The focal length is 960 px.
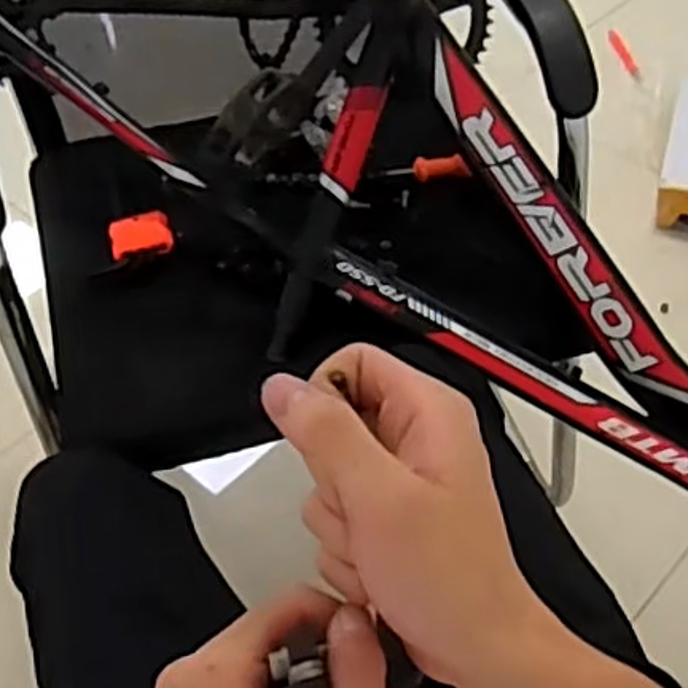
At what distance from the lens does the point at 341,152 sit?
82.6cm

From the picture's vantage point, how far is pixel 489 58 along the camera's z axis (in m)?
0.866

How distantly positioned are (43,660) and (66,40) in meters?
1.666

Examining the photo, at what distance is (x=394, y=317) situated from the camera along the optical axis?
0.818 metres

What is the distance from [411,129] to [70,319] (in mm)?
377

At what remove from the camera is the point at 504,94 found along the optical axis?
85.8cm

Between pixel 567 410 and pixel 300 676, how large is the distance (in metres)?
0.538

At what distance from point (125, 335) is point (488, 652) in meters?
0.620

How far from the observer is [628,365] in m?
0.796

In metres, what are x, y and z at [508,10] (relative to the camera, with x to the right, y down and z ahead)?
(0.147, -0.293, 0.857)

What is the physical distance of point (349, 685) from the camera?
310 mm

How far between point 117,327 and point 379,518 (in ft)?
2.039

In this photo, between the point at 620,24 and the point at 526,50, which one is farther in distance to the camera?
the point at 620,24

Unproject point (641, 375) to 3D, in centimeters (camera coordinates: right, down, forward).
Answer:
(25.1, 2.6, 79.6)

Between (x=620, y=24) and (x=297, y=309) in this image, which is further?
(x=620, y=24)

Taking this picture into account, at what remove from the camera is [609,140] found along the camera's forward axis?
1.758 metres

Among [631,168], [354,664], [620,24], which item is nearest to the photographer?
[354,664]

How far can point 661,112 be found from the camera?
1725 millimetres

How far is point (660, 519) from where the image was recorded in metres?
1.164

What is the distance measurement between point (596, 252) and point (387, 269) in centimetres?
17.7

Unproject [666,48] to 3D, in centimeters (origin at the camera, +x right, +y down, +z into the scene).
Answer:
(64.0, -58.2, 189.3)

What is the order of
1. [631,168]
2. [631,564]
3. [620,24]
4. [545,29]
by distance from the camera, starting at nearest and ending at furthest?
[545,29] < [631,564] < [631,168] < [620,24]
